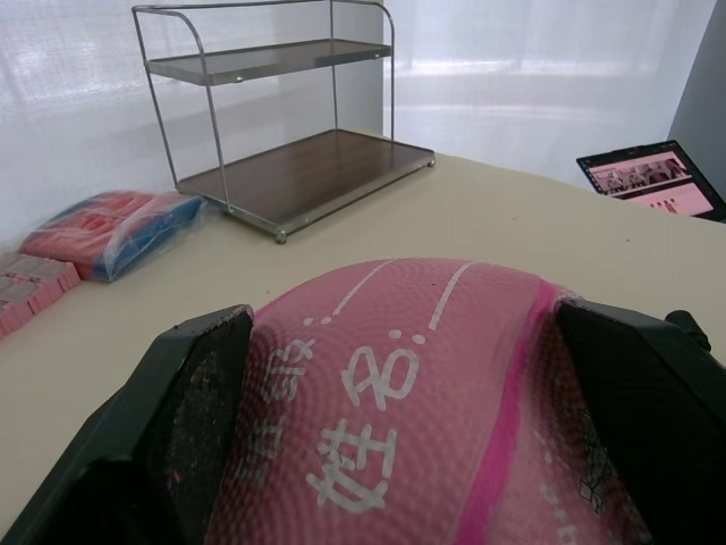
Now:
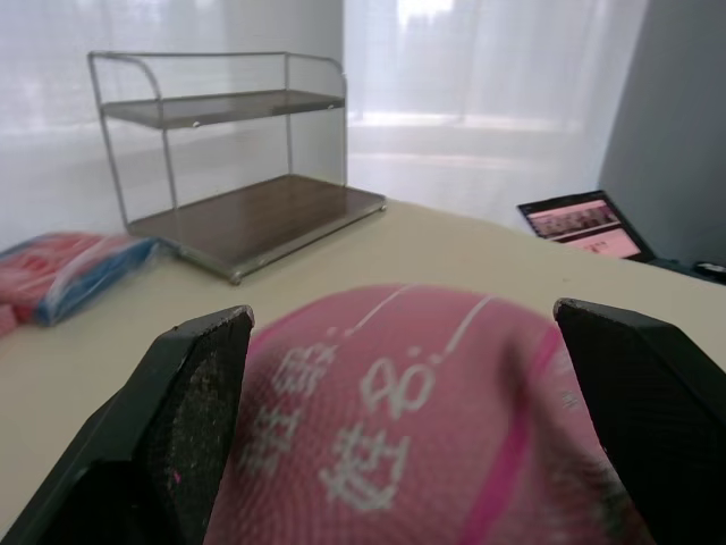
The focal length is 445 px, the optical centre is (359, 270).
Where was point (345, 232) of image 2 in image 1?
[391, 188]
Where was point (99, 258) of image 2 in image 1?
[150, 216]
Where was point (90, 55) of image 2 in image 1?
[133, 10]
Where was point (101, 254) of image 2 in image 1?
[152, 213]
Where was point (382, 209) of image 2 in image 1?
[431, 164]
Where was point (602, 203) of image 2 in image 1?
[672, 155]
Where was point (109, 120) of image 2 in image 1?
[154, 77]
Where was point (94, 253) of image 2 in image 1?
[146, 212]
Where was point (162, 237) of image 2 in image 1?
[209, 196]
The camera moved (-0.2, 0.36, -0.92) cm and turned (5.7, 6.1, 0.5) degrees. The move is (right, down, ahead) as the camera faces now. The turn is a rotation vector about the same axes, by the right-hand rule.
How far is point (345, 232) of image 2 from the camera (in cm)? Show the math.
In image 1: (391, 188)
Lens distortion: small
With the camera's turn undone = (391, 188) rotated by (-5.7, -6.1, -0.5) degrees = (343, 233)
Shift in x = 343 − 345 = -2 px, too small to triangulate
Depth ≈ 63.5 cm
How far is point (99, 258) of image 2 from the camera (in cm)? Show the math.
In image 1: (150, 216)
Lens distortion: small
With the camera's turn undone = (150, 216) rotated by (-5.7, -6.1, -0.5) degrees = (90, 261)
Shift in x = 90 − 99 = -9 px, too small to triangulate
Depth ≈ 46.3 cm
